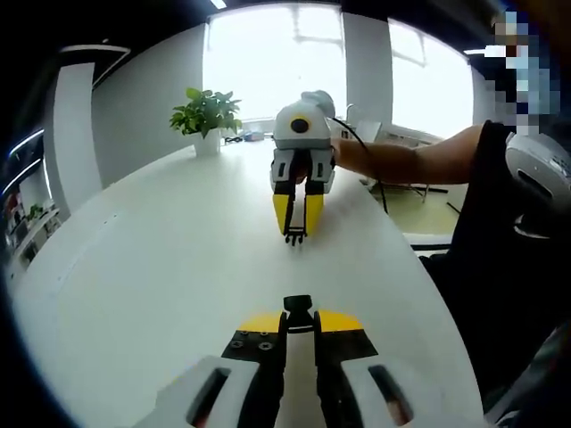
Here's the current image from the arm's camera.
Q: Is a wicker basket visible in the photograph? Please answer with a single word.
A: No
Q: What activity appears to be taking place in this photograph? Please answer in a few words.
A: A person operating a hand-held gripper
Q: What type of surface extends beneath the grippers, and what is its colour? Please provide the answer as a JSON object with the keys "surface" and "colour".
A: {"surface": "table", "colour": "white"}
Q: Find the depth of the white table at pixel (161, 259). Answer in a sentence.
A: The camera is 20.1 cm from the white table at pixel (161, 259).
